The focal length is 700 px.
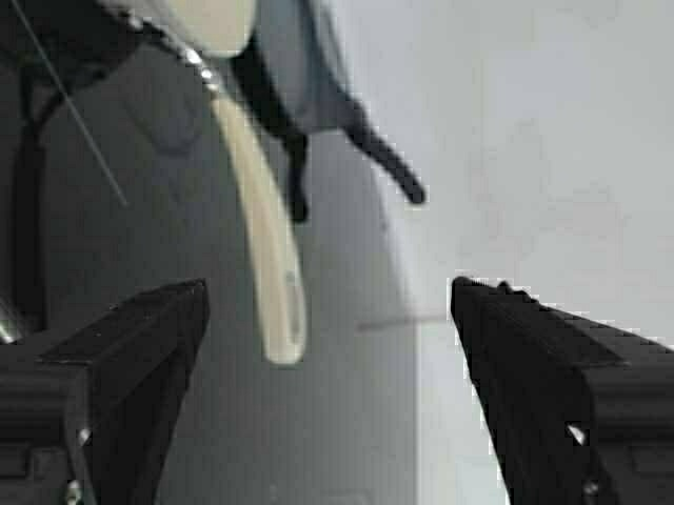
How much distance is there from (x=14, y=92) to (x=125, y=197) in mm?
63

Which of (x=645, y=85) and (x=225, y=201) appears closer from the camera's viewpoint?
(x=225, y=201)

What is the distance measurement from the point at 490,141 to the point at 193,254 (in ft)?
2.088

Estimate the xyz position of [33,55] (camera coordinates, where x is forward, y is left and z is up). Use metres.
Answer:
(0.237, 0.103, 0.074)

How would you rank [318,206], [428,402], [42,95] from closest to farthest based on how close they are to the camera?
[42,95]
[318,206]
[428,402]

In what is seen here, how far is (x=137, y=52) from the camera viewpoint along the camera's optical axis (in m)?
0.308

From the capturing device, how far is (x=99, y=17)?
0.282 m

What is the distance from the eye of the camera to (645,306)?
1038 mm

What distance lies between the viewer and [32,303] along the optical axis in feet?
0.700

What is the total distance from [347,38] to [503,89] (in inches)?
7.78

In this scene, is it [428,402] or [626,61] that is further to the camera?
[428,402]

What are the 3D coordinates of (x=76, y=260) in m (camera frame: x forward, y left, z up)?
(0.238, 0.089, 0.004)

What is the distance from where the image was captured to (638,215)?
930 millimetres

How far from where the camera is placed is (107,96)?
0.912 ft

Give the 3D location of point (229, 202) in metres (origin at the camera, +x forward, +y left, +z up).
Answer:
(0.382, 0.060, 0.039)

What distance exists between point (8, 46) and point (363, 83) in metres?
0.661

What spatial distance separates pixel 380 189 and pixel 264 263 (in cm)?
70.4

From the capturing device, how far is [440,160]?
0.912 meters

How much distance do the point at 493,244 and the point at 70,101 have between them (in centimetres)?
80.5

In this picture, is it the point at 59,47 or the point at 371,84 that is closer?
the point at 59,47

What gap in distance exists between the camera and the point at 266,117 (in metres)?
0.471

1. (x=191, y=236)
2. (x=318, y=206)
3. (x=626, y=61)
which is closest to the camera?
(x=191, y=236)

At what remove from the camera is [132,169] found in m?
0.286
